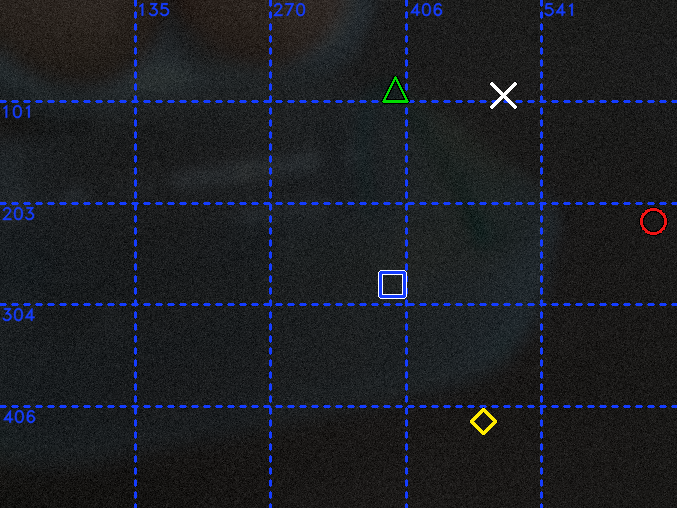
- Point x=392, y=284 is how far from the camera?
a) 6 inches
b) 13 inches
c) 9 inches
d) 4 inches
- c)
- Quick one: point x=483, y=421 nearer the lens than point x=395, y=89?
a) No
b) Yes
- a)
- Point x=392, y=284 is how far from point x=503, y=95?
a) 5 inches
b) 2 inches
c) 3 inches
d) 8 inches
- c)
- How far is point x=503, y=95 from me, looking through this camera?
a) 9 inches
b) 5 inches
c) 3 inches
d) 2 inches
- a)
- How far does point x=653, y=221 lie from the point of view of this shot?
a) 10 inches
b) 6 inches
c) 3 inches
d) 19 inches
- a)
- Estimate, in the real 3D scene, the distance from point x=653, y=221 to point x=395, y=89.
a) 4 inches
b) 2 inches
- a)
